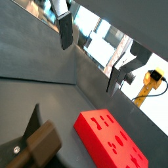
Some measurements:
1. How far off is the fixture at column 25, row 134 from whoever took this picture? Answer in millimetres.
The camera is 215 millimetres from the fixture at column 25, row 134.
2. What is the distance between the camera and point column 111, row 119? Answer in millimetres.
I'd estimate 472 millimetres.
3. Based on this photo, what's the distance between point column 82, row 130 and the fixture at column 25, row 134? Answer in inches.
It's about 6.8 inches.
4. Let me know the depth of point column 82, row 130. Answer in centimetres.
Close to 33.3 centimetres.
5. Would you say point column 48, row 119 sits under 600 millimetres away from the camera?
yes
